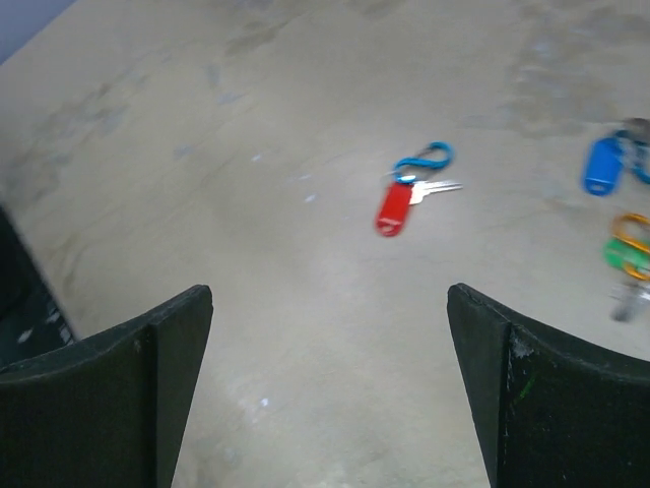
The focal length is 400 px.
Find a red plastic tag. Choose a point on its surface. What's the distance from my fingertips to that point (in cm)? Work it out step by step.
Where the fingertips would meet: pixel (328, 291), depth ≈ 15.0 cm
Red plastic tag: pixel (391, 218), depth ≈ 31.3 cm
Ahead = object depth - fingertip depth = 31.3 - 15.0 = 16.3 cm
Right of the fingertips ≈ 4.8 cm
Down from the fingertips ≈ -4.0 cm
Straight-line distance = √(ahead² + right² + down²) = √(16.3² + 4.8² + (-4.0)²) = 17.5 cm
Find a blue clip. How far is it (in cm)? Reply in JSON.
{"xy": [416, 162], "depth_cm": 32.1}
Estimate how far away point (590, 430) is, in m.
0.067
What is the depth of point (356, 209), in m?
0.326
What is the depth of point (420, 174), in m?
0.323
